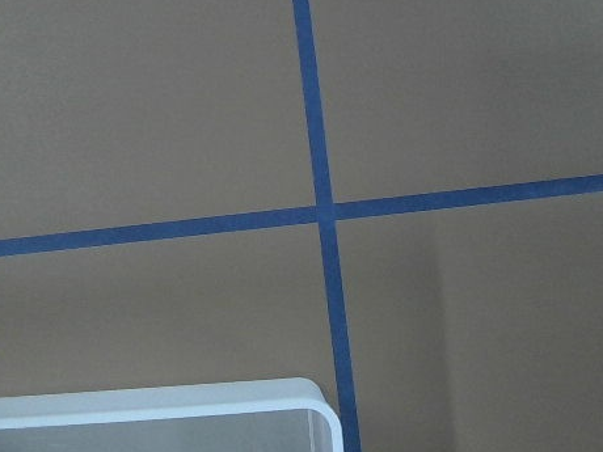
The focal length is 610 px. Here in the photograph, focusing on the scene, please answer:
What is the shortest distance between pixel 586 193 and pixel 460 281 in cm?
8.8

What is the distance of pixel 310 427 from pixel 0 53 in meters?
0.29

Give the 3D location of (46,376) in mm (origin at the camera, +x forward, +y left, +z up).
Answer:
(359, 151, -89)

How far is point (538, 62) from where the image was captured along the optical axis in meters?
0.36

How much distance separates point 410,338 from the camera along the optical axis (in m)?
0.35

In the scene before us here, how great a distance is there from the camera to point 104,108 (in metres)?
0.37

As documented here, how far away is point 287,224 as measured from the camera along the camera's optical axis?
0.36 m

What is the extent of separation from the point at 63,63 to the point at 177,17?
0.244 ft

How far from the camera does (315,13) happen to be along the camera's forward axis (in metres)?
0.37

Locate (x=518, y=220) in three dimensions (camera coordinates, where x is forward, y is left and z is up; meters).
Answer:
(0.353, -0.125, 0.003)

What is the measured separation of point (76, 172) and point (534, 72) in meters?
0.28

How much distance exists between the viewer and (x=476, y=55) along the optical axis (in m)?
0.36

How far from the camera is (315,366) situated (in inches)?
13.90

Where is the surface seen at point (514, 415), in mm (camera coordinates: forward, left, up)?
(347, -122, -109)

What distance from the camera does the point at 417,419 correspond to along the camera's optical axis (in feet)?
1.14

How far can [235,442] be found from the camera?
0.35 meters

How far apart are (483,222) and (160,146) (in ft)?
0.64

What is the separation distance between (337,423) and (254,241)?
0.14 m
